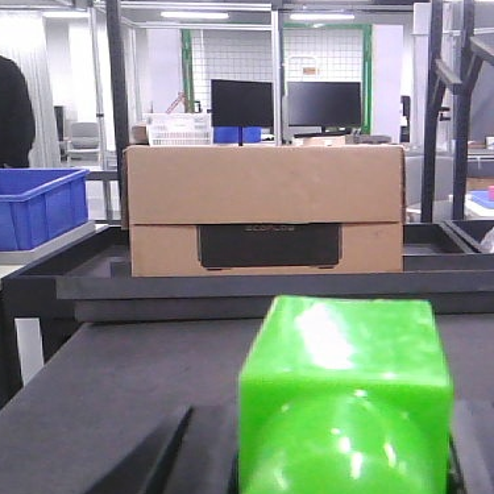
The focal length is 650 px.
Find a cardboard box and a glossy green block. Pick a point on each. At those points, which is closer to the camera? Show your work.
Cardboard box: at (245, 210), depth ≈ 107.3 cm
Glossy green block: at (344, 382), depth ≈ 9.0 cm
Comparison: 9.0 < 107.3
Answer: glossy green block
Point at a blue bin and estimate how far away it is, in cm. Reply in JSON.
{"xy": [13, 210], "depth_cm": 158.5}
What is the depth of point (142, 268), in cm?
108.3
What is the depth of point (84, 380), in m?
0.881
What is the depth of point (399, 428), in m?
0.086
